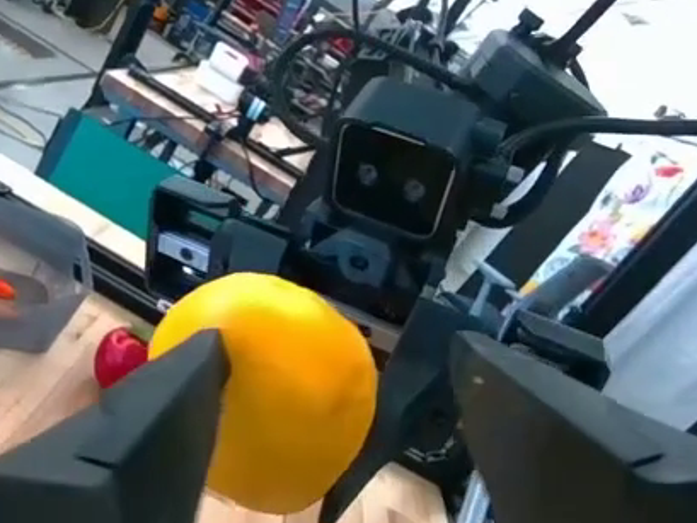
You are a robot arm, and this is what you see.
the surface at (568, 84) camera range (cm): 24
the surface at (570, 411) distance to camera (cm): 7
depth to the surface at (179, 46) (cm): 419
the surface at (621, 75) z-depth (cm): 453
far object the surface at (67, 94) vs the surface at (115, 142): surface at (67, 94)
